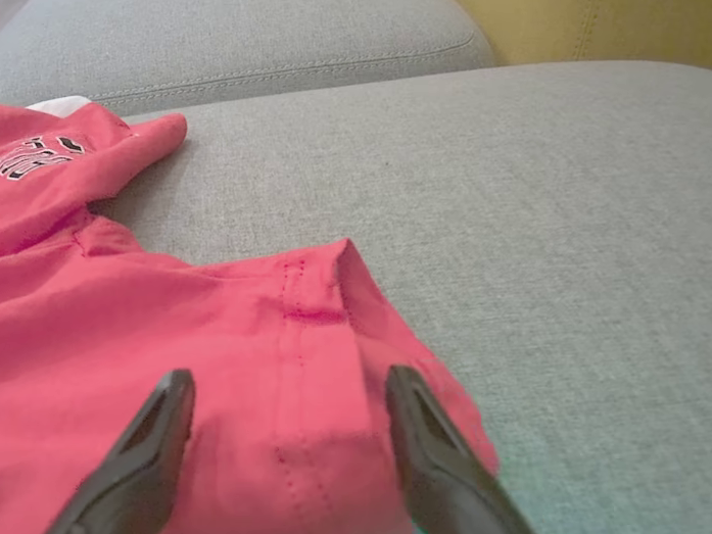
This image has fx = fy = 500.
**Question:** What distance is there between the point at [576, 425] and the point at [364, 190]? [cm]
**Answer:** 12.6 centimeters.

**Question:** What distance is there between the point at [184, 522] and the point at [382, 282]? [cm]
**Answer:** 10.7 centimeters.

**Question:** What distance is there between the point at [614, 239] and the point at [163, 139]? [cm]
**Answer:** 19.6 centimeters.

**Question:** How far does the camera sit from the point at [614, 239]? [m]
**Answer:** 0.201 meters.

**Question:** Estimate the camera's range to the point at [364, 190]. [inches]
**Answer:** 8.8 inches.

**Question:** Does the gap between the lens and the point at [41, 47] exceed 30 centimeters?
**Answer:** Yes.

